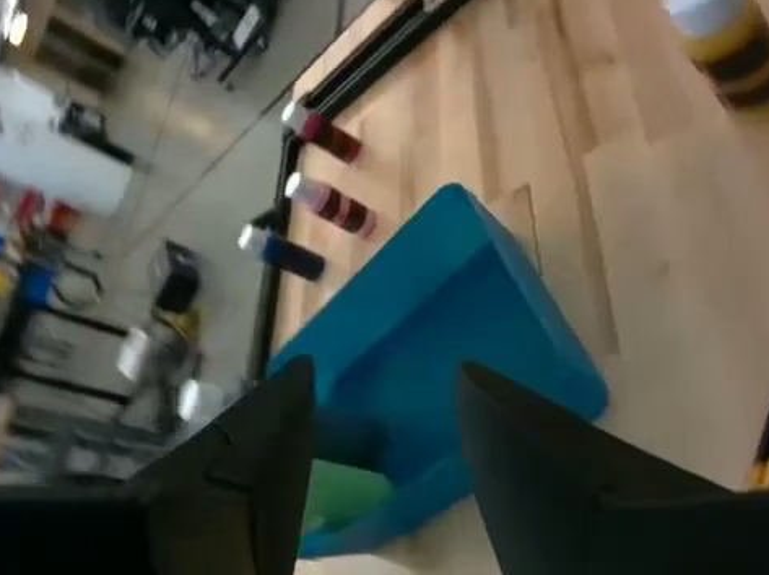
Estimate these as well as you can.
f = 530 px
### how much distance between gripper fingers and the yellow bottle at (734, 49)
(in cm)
27.4 centimeters.

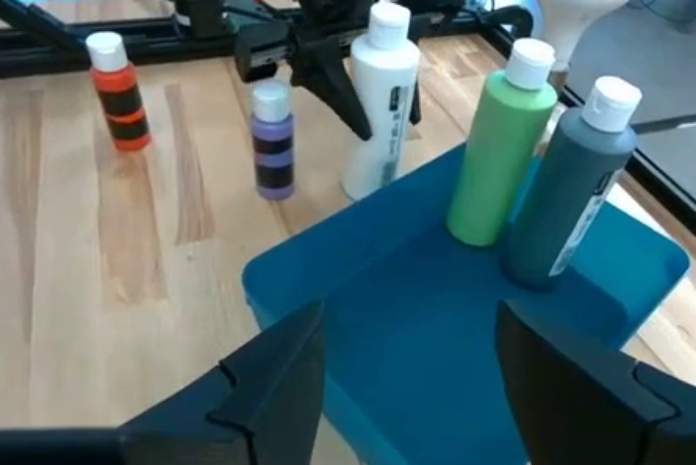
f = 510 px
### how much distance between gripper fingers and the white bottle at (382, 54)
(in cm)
29.1 centimeters.

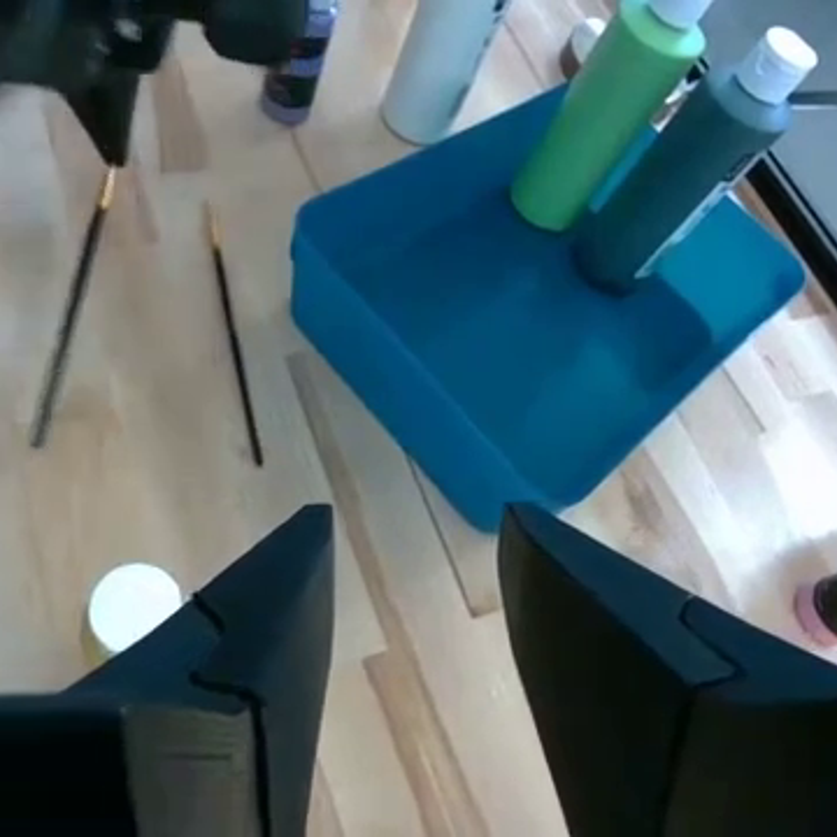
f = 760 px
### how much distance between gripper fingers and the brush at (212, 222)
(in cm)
34.7 centimeters.

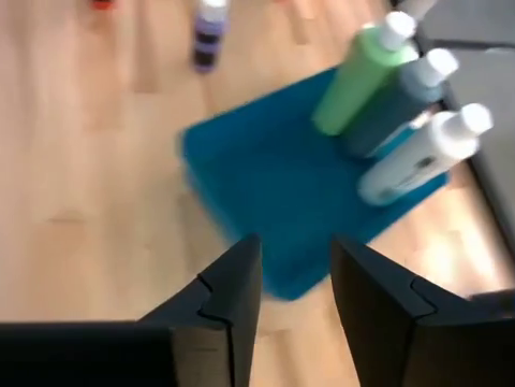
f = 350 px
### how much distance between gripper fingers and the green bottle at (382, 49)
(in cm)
28.7 centimeters.

